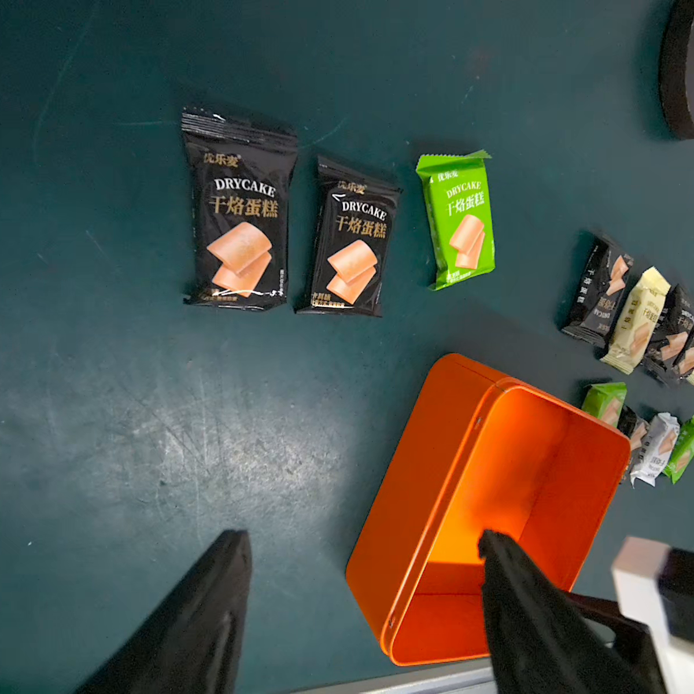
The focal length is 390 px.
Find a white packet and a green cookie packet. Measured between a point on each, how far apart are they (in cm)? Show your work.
White packet: at (659, 444), depth ≈ 42.4 cm
Green cookie packet: at (605, 398), depth ≈ 35.8 cm
Gap across the image ≈ 11.4 cm
Depth gap = 42.4 − 35.8 = 6.6 cm
Total distance = √(gap across the image² + depth gap²) = √(11.4² + 6.6²) = 13.2 cm
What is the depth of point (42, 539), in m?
0.183
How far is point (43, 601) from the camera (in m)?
0.190
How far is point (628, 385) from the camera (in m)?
0.400
